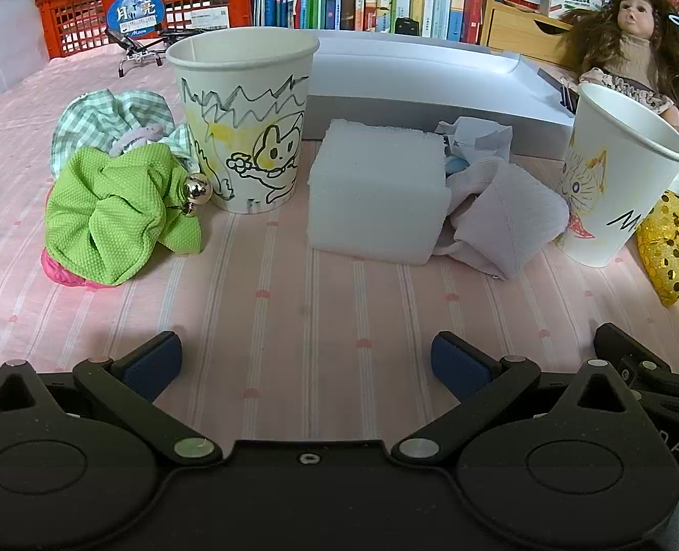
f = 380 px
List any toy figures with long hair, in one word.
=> Doll
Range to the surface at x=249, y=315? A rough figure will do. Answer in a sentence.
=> The depth of the surface at x=249, y=315 is 16 cm.
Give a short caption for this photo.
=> A robot gripper faces a table of paper cups, cloth items and a white block.
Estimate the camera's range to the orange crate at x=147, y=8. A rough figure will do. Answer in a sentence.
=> The distance between the camera and the orange crate at x=147, y=8 comes out to 42 cm.
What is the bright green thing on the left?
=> It is a gathered piece of textured green fabric, like a scrunchie.
